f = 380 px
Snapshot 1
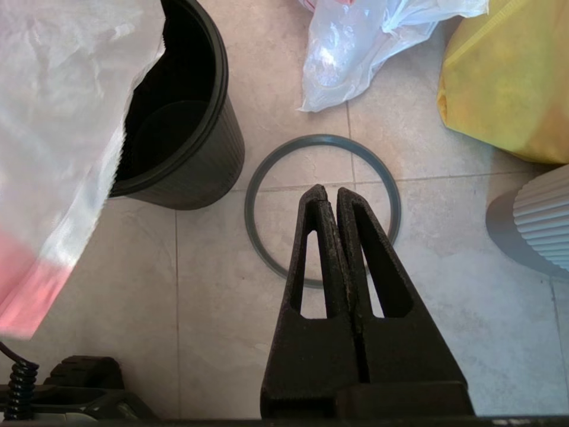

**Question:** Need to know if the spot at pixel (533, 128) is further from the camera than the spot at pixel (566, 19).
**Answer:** Yes

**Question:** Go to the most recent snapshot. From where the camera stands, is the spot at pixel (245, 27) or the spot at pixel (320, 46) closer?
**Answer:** The spot at pixel (320, 46)

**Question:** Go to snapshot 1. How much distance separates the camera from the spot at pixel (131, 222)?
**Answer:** 65.2 cm

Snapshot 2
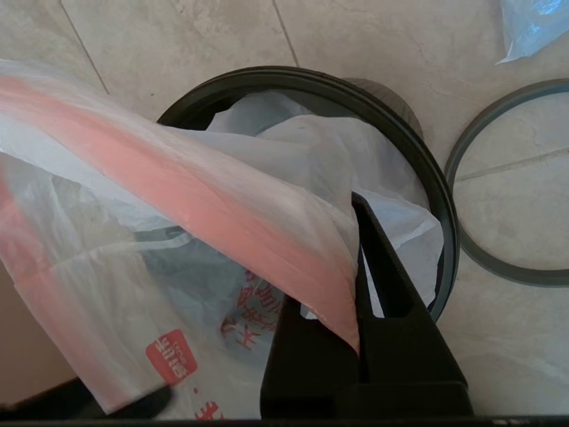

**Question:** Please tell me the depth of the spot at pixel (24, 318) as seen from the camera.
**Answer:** 71.9 cm

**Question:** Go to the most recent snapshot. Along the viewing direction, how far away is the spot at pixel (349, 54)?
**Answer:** 46.5 cm

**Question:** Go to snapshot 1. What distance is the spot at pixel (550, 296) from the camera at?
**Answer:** 58.6 cm

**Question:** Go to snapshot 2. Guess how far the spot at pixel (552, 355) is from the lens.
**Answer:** 52.1 cm

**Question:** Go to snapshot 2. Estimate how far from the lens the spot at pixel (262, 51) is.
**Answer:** 48.9 cm

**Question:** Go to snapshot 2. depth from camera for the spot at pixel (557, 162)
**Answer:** 42.8 cm

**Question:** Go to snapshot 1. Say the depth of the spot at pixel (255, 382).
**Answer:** 60.3 cm

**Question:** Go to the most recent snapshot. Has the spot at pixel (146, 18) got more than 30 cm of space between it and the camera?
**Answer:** Yes

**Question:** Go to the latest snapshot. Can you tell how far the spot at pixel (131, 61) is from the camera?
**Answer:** 56.9 cm

